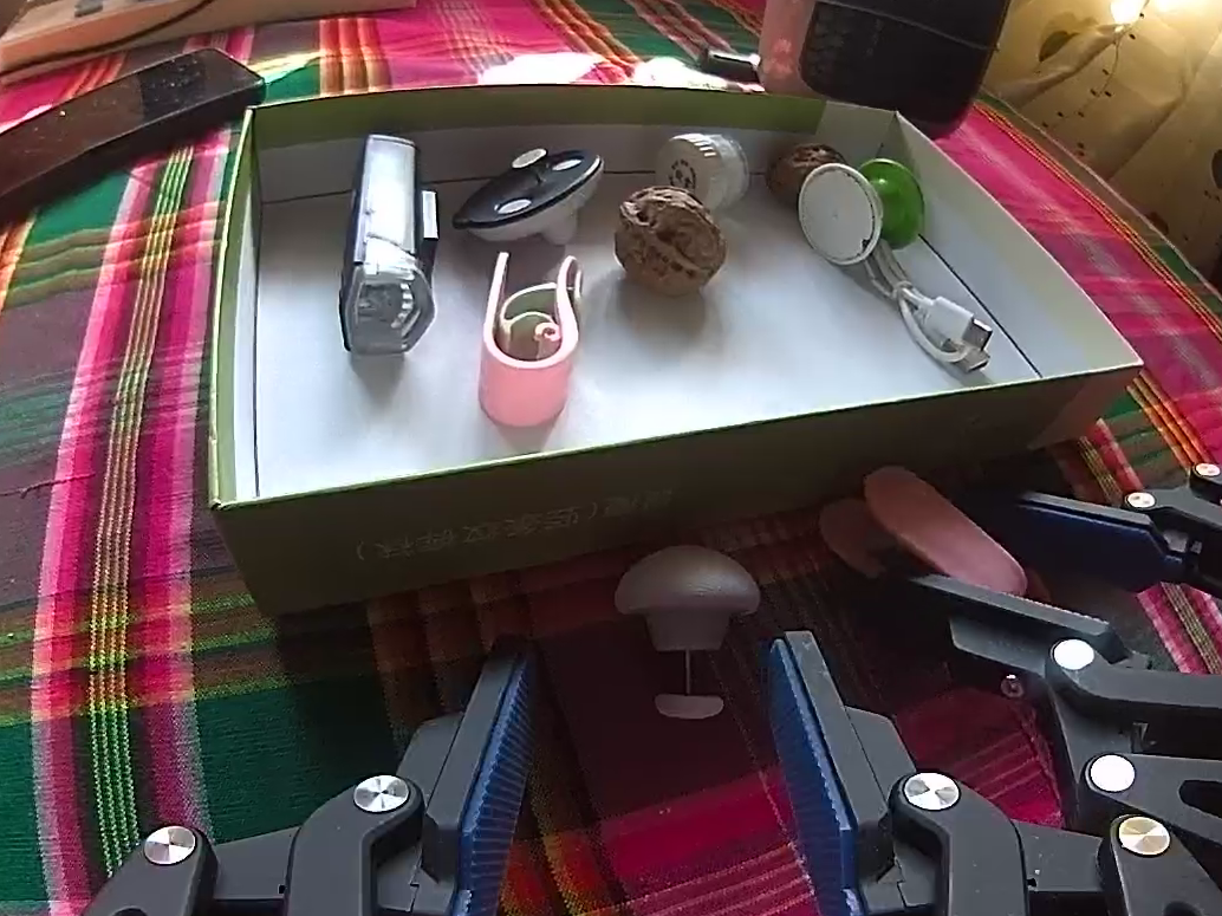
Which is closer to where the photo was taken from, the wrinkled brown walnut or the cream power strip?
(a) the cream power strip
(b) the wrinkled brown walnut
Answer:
(b) the wrinkled brown walnut
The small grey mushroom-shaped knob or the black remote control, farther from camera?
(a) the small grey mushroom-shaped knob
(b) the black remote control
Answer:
(b) the black remote control
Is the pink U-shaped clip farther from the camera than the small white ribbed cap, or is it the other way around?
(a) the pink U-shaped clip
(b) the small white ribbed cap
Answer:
(b) the small white ribbed cap
